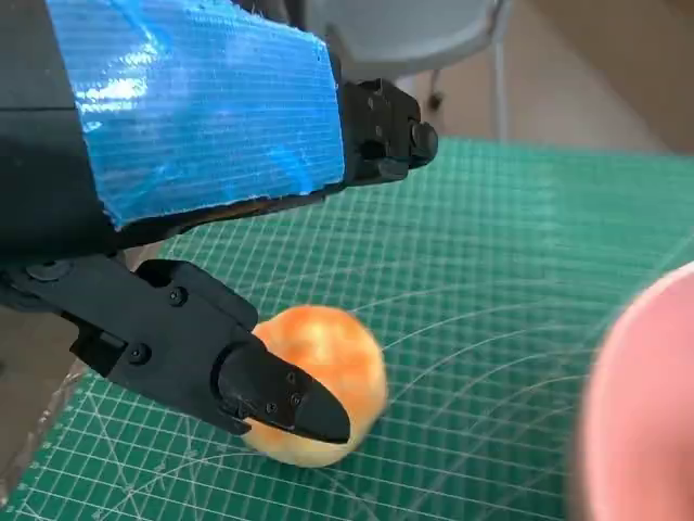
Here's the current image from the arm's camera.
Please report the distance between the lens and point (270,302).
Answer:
25.8 cm.
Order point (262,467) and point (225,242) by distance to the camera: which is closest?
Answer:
Point (262,467).
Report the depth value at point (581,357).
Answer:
22.3 cm.
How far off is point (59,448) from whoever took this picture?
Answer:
21.4 cm.
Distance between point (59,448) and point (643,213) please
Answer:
37.2 cm.
